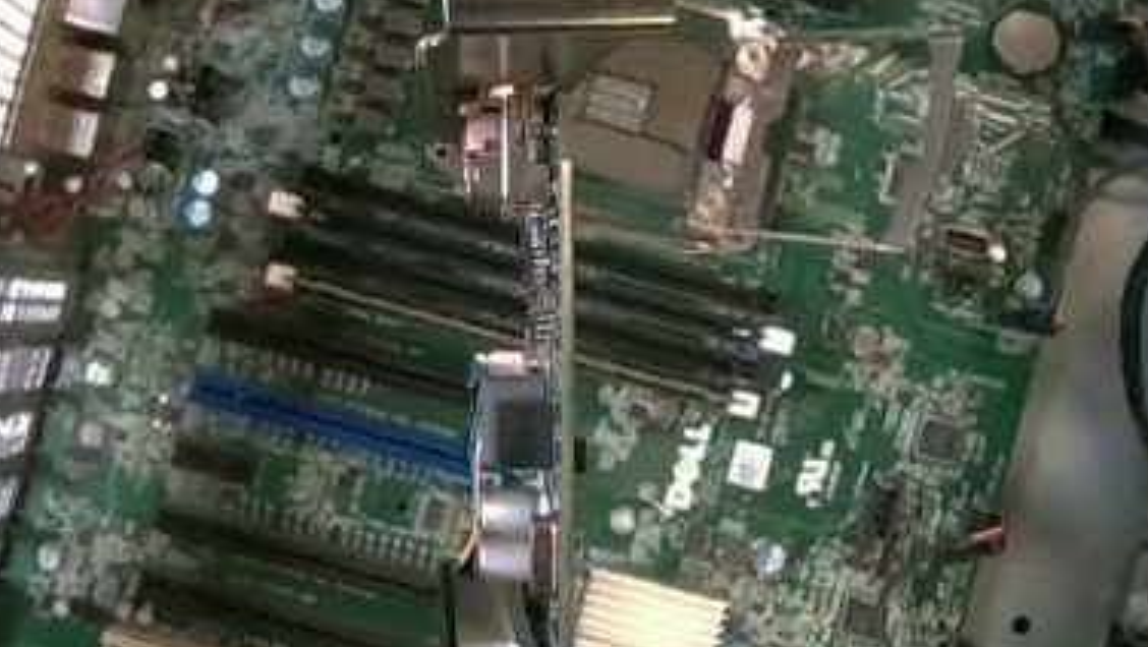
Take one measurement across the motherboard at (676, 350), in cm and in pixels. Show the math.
True size ≈ 29.1 cm
Edge pixels: (70, 203), (1013, 432)
Apparent size = sqrt((1013 - 70)^2 + (432 - 203)^2) = 970 px
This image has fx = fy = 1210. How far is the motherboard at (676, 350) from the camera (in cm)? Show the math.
Depth = focal length * true size / apparent size = 1210 * 29.1 / 970 = 36.3 cm
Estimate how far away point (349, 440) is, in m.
0.358
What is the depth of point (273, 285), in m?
0.344
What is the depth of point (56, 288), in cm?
34.6
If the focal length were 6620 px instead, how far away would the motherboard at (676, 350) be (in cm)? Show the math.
Depth = focal length * true size / apparent size = 6620 * 29.1 / 970 = 198.6 cm
